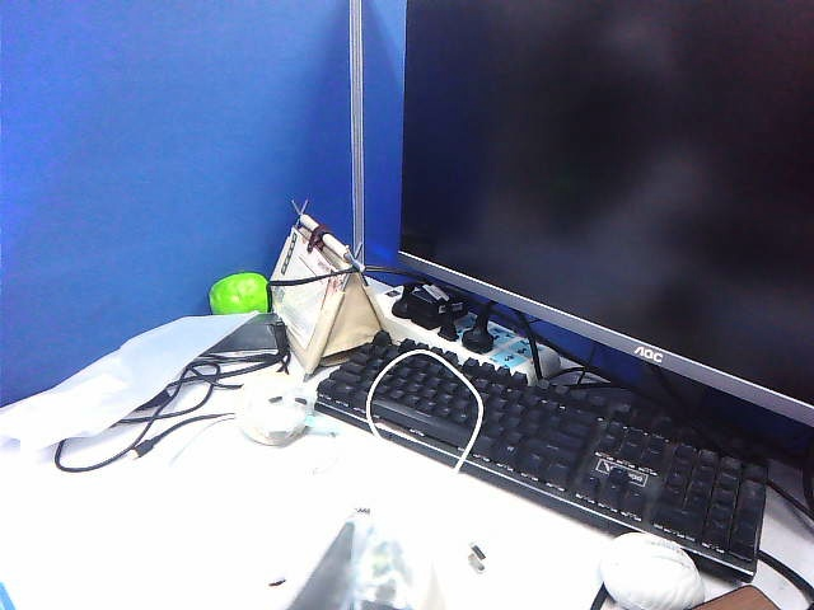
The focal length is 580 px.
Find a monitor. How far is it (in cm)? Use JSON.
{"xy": [608, 162], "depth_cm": 47.4}
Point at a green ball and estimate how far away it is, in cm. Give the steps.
Pixel: (238, 292)
Edge pixels: (209, 294), (266, 291)
Apparent size = sqrt((266 - 209)**2 + (294 - 291)**2) = 57 px
Actual size ~ 7.3 cm
Depth = focal length * actual size / apparent size = 580 * 7.3 / 57 = 74.3 cm
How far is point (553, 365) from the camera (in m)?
0.698
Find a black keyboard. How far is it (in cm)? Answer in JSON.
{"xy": [557, 445], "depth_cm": 54.0}
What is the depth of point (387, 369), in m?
0.621
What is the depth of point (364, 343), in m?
0.708
